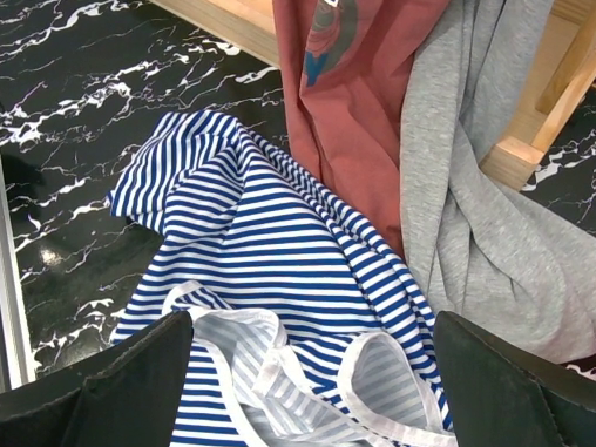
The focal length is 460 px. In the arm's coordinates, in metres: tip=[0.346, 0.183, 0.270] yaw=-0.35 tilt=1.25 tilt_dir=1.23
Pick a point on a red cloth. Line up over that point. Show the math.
Red cloth: pixel (350, 32)
Spot straight below the gripper: (327, 388)
Gap right in the image ≈ 0.022 m
Gap up in the image ≈ 0.238 m
Image right, in the arm's axes = (cos(yaw), sin(yaw)) = (cos(-0.35), sin(-0.35)) = (0.939, -0.343)
Image up, in the arm's axes = (-sin(yaw), cos(yaw)) = (0.343, 0.939)
Move = gap right × image right + gap up × image up = 0.022 × (0.939, -0.343) + 0.238 × (0.343, 0.939) = (0.102, 0.216) m
Target = tip + move = (0.346, 0.183) + (0.102, 0.216) = (0.448, 0.399) m
Length of the move = √(0.102² + 0.216²) = 0.239 m
Lined up already (within 0.02 m)? 0.239 ≥ 0.02, so no
